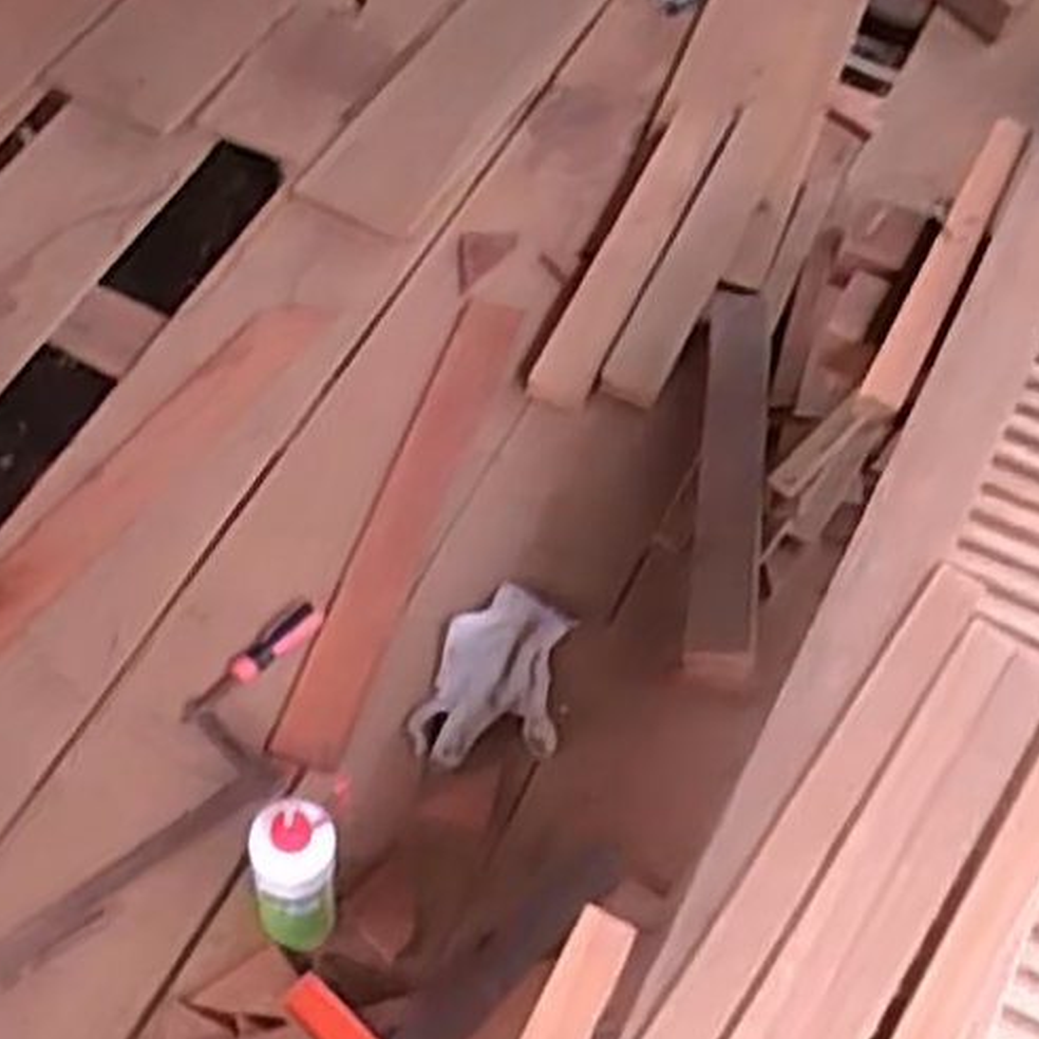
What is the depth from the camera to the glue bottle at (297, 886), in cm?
118.3
